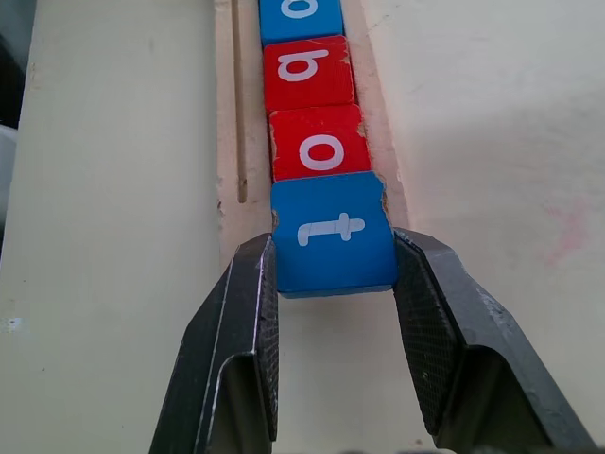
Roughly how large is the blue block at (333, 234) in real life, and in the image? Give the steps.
True size ≈ 2.9 cm
Endpoints: (274, 240), (390, 229)
Apparent size = sqrt((390 - 274)^2 + (240 - 229)^2) = 117 px
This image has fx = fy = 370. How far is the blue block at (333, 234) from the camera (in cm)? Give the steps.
Depth = focal length * true size / apparent size = 370 * 2.9 / 117 = 9.2 cm
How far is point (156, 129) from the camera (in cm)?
13.7
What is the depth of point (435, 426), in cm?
6.6
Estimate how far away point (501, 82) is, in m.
0.133
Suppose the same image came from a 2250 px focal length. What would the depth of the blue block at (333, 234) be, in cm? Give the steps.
Depth = focal length * true size / apparent size = 2250 * 2.9 / 117 = 55.8 cm
